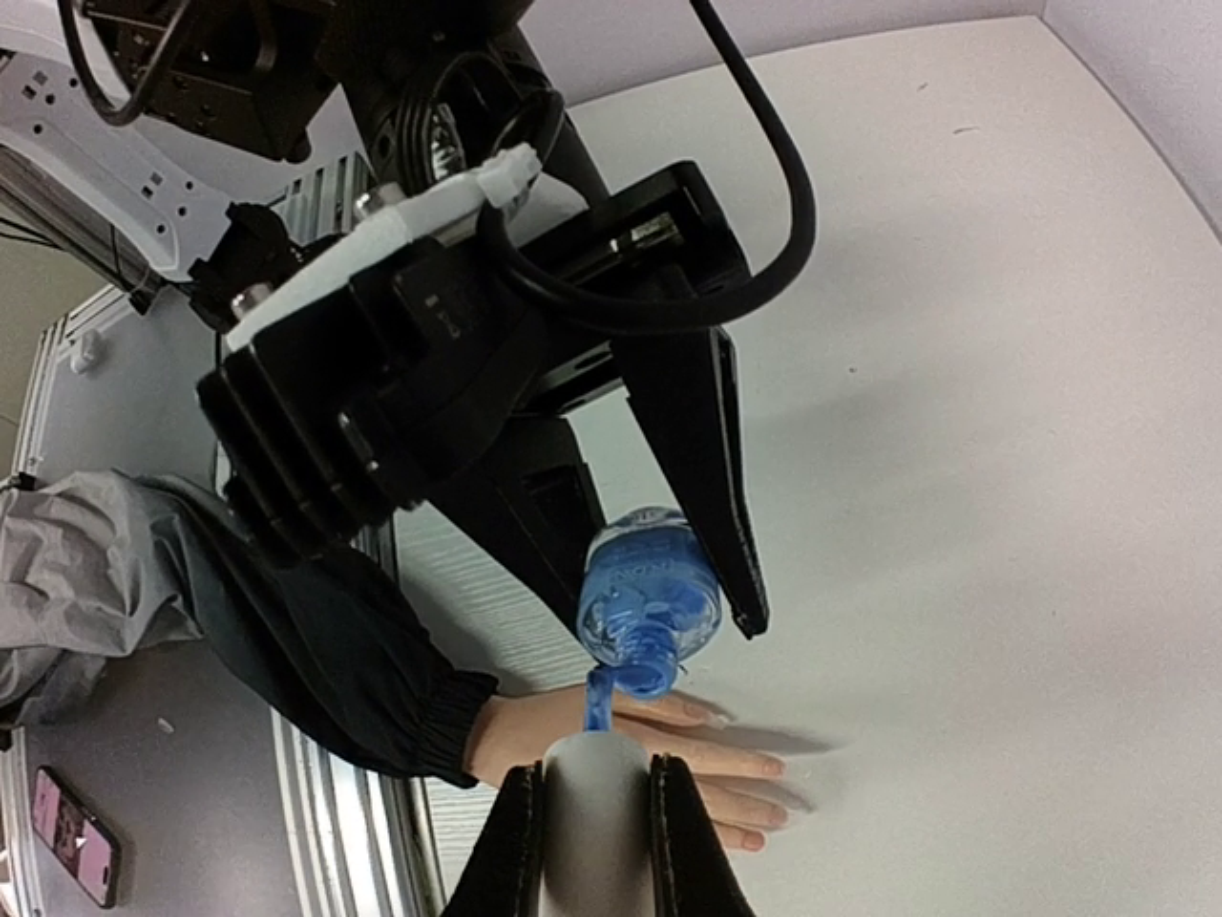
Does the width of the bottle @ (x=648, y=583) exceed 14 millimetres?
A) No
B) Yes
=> B
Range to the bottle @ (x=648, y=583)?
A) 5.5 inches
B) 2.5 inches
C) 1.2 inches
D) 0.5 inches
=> A
